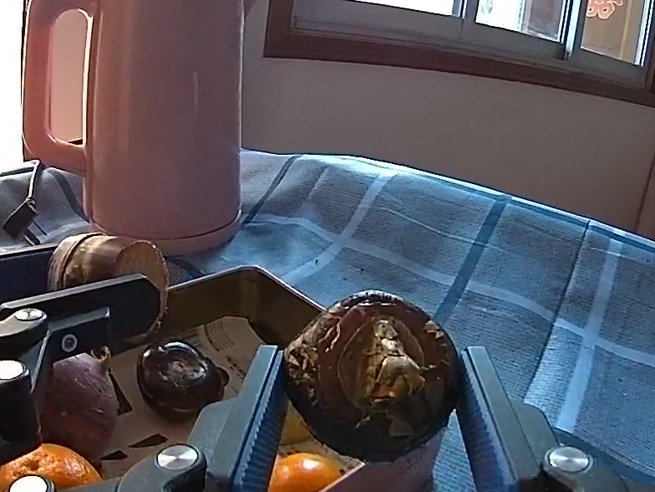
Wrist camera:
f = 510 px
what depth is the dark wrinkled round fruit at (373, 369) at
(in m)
0.104
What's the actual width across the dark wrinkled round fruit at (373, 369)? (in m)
0.037
